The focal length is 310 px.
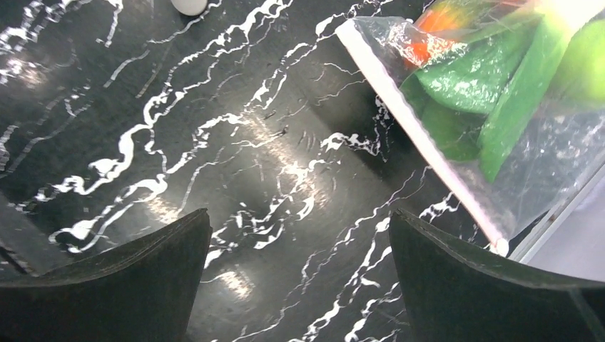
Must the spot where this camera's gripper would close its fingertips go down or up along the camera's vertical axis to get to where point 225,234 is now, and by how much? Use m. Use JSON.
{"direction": "down", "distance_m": 0.041}

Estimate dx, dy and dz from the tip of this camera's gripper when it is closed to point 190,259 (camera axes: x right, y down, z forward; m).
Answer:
(-0.042, 0.014, -0.029)

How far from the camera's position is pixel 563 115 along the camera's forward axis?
0.850 ft

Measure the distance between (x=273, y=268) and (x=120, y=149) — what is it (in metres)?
0.189

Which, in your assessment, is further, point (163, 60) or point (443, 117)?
point (163, 60)

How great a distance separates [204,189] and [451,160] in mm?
227

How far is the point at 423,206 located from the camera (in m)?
0.349

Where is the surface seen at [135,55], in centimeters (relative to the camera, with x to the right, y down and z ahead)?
(-16.2, -11.5, 29.7)

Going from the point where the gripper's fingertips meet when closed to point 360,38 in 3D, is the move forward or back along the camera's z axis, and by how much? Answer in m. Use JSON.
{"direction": "forward", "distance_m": 0.063}

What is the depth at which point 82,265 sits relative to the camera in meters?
0.080

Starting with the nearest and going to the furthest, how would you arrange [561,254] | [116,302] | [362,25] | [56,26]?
[116,302], [362,25], [56,26], [561,254]

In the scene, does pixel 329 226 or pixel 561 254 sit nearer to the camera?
pixel 329 226

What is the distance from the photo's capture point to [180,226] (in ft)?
0.377

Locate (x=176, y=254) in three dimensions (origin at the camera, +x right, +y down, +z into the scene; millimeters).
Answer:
(-44, 28, 107)

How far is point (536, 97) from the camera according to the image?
225 mm

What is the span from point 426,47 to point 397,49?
0.020m

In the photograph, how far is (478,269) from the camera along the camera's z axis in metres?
0.078

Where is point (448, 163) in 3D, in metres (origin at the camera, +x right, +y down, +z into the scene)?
(0.118, -0.009, 0.250)

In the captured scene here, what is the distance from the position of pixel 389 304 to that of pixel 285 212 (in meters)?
0.155

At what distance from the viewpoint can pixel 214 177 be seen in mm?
308

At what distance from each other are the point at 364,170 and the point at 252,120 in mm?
130

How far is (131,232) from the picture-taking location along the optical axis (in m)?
0.294

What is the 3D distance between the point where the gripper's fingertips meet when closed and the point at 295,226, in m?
0.177

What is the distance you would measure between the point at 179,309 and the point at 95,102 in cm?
26.2

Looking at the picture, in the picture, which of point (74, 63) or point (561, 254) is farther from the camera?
point (561, 254)

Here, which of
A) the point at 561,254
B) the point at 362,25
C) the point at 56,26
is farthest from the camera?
the point at 561,254

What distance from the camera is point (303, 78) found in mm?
327
